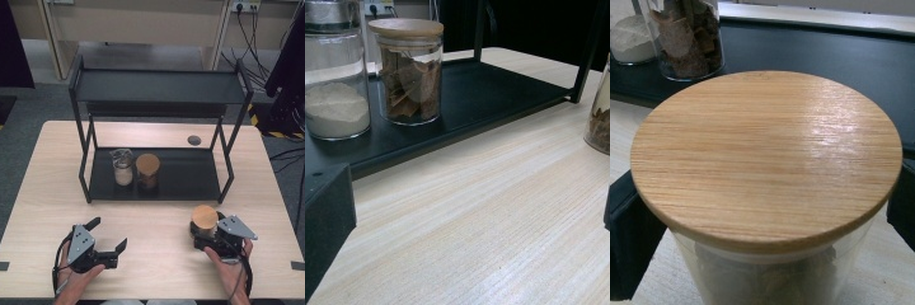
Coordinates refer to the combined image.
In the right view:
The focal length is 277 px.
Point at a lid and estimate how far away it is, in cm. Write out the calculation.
Position in the image: (767, 153)
Opposite edges: (632, 162), (900, 162)
Size in pixels = 900 - 632 = 268 px
Real size ≈ 6.1 cm
Depth = focal length × real size / size in pixels = 277 × 6.1 / 268 = 6.3 cm
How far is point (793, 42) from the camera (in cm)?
30.4
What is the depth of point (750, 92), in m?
0.09
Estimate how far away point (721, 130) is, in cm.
7.2
